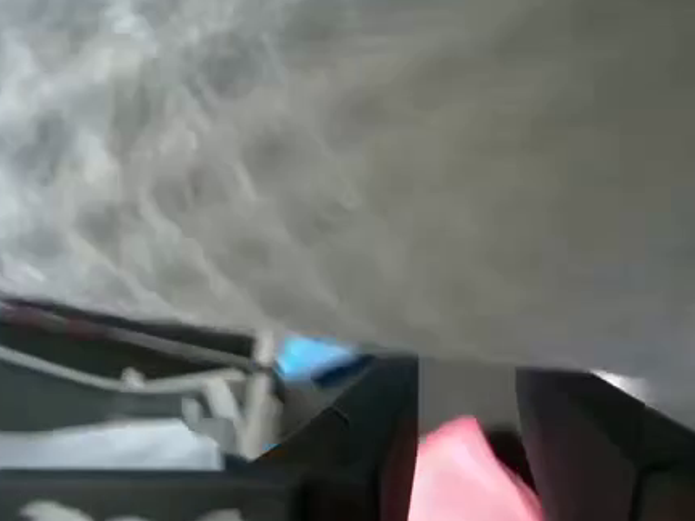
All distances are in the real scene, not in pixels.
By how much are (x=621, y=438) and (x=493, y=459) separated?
0.543 feet

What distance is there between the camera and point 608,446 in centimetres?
6.0

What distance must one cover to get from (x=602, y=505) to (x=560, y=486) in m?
0.01

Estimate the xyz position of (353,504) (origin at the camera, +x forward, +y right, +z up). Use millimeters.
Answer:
(46, 1, -22)

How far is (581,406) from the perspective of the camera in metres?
0.07

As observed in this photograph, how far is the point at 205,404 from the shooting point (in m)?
1.42

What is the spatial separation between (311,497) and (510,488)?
19.5 centimetres

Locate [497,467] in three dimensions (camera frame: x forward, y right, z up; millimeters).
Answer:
(209, 63, -86)

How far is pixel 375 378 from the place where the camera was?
0.08 metres

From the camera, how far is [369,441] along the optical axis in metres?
0.06

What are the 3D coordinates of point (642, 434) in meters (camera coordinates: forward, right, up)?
(0.061, 0.037, -0.022)

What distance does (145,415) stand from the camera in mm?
1365

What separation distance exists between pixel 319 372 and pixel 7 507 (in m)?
0.33

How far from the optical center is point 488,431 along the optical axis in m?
0.24

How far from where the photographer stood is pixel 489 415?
239 millimetres

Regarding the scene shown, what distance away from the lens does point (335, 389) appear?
35.6 centimetres
